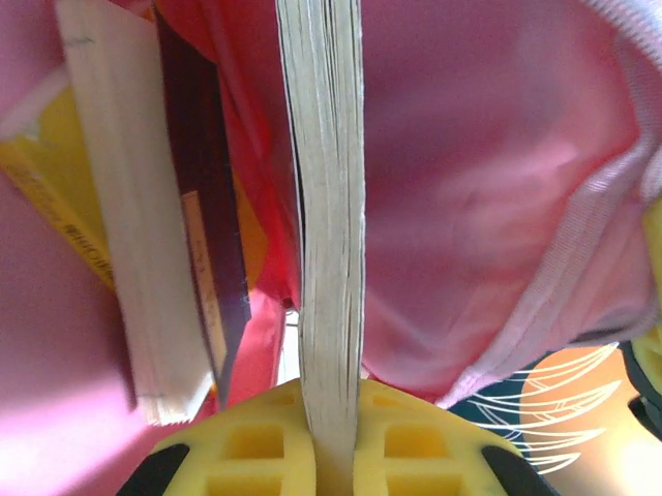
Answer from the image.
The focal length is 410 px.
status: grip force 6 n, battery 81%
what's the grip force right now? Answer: the grip force is 6 n.
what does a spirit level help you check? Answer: it helps you check whether a surface is level or upright.
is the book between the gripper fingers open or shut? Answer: it's shut, with its pages pressed together.
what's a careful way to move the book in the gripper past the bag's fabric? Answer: slowly, without snagging the fabric
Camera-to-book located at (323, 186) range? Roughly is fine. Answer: 6 cm
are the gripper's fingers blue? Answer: no, they're yellow
